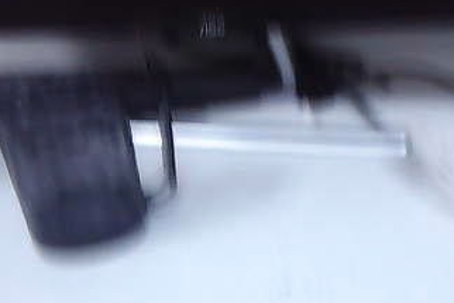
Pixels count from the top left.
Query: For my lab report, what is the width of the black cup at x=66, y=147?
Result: 7.2 cm
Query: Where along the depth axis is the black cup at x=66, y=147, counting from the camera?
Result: 36.5 cm
